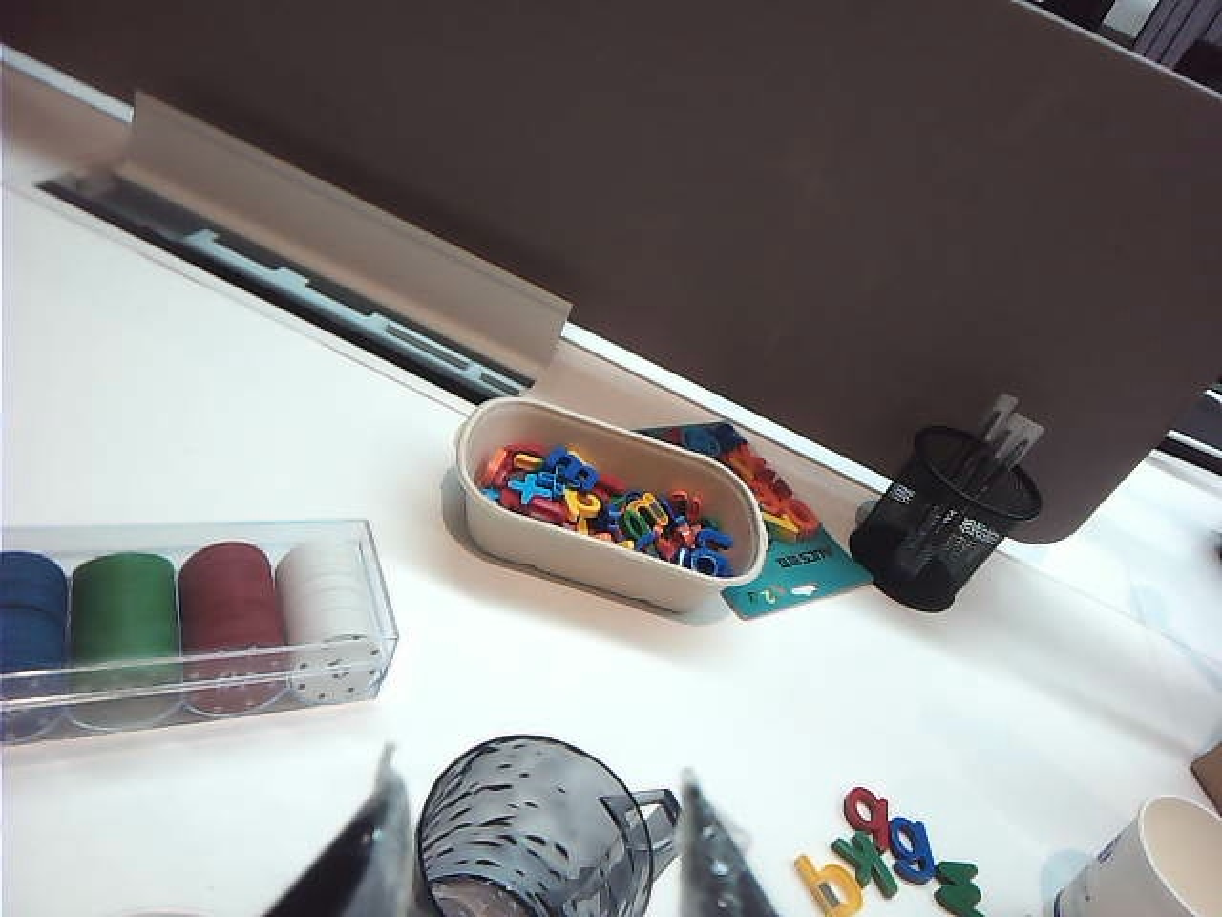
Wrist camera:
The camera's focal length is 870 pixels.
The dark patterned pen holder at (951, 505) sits 56.4 cm from the camera.
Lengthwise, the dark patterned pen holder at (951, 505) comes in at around 11.3 cm.
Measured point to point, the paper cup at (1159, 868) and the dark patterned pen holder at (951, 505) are 22.7 cm apart.
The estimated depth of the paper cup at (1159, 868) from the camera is 41.2 cm.
